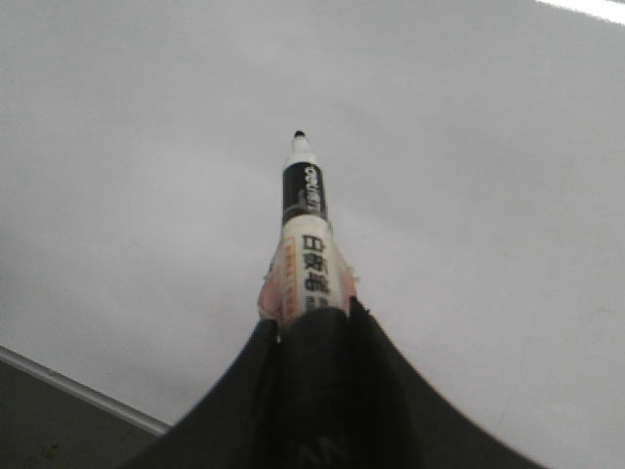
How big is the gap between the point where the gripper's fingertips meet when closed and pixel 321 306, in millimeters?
12

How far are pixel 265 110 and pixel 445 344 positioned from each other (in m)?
0.18

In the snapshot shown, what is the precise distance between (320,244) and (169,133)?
209mm

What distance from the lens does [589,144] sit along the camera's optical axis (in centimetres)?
23.4

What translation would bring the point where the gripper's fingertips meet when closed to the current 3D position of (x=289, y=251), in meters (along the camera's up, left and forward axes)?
(0.024, 0.008, 0.014)

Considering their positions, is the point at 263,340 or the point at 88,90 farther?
the point at 88,90

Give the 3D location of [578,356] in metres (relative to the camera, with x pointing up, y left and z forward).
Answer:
(-0.076, -0.155, 0.279)

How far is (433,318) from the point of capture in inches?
11.84

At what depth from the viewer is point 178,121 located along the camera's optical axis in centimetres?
30.3

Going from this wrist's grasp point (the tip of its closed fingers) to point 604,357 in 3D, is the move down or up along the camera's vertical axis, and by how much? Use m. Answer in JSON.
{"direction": "down", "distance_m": 0.044}

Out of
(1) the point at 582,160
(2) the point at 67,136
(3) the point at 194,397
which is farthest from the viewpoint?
(3) the point at 194,397

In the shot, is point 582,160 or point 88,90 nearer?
point 582,160

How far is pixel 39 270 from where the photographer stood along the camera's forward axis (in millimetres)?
400

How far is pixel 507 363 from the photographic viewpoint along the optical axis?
297 mm

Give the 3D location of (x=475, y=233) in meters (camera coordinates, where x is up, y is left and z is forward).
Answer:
(-0.005, -0.093, 0.270)

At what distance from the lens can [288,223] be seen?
0.14 meters

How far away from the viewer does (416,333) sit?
30.9cm

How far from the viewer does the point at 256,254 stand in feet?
1.07

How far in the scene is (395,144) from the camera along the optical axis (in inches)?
10.44

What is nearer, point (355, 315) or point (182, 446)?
point (182, 446)

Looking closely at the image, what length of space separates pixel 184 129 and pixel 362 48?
0.12m

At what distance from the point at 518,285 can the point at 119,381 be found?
0.34m

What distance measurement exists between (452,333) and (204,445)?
259 mm

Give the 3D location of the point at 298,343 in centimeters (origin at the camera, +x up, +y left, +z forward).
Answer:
(-2.4, 0.2, 9.8)

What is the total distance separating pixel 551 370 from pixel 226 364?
228mm

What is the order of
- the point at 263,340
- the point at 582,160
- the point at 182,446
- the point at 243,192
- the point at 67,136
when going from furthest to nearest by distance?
the point at 67,136 > the point at 243,192 > the point at 582,160 > the point at 263,340 > the point at 182,446

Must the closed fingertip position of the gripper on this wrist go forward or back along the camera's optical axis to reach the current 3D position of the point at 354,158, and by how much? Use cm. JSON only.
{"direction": "forward", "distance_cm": 16.0}
